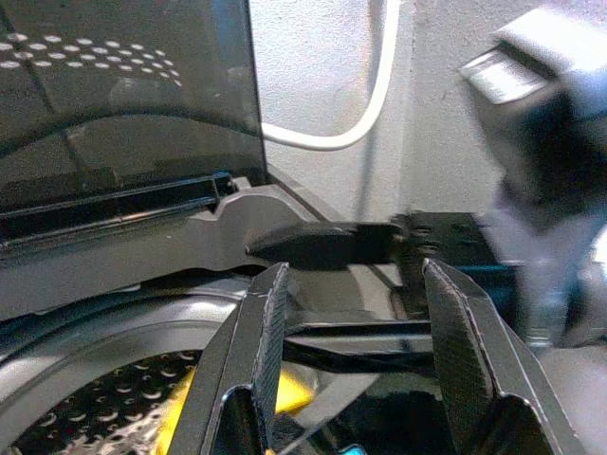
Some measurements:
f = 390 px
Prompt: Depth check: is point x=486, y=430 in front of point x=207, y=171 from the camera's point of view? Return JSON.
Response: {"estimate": true}

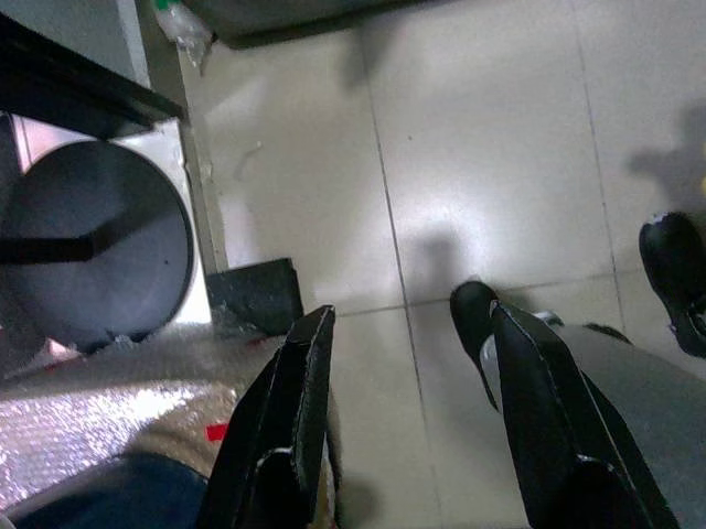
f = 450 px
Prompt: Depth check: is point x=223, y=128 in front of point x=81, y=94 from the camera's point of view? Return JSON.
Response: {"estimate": false}

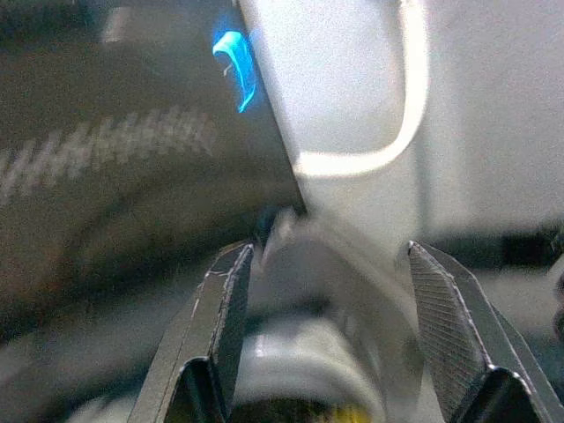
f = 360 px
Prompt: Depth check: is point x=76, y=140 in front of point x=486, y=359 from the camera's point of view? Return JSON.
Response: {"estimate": false}

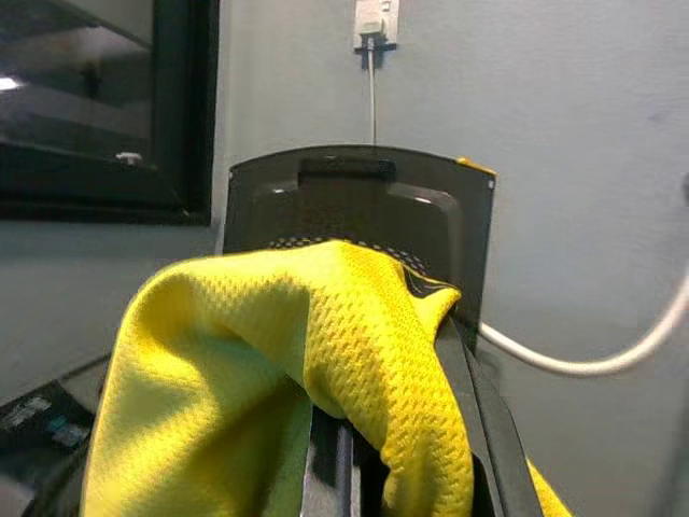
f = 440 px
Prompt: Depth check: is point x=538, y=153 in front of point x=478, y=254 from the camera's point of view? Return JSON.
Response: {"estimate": false}

